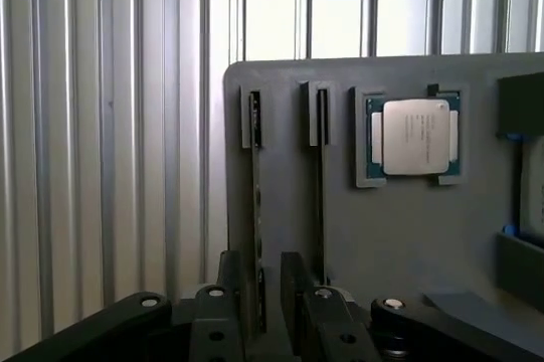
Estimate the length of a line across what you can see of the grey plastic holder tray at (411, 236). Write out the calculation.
Actual size ~ 17.1 cm
Opposite edges: (228, 196), (512, 187)
Size in pixels = sqrt((512 - 228)**2 + (196 - 187)**2) = 284 px
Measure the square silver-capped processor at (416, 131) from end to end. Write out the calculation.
Actual size ~ 4.2 cm
Opposite edges: (416, 100), (416, 174)
Size in pixels = 174 - 100 = 74 px
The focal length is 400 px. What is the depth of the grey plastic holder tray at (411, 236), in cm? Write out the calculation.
Distance = focal length * actual size / size in pixels = 400 * 17.1 / 284 = 24.1 cm
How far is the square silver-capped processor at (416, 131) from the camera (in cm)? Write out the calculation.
Distance = focal length * actual size / size in pixels = 400 * 4.2 / 74 = 22.7 cm
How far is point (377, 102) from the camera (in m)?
0.222
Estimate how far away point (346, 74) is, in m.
0.233
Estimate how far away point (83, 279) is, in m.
0.251
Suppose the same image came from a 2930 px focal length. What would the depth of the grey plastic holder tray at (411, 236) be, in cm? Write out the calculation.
Distance = focal length * actual size / size in pixels = 2930 * 17.1 / 284 = 176.4 cm
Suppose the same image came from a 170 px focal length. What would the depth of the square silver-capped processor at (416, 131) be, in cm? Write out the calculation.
Distance = focal length * actual size / size in pixels = 170 * 4.2 / 74 = 9.6 cm
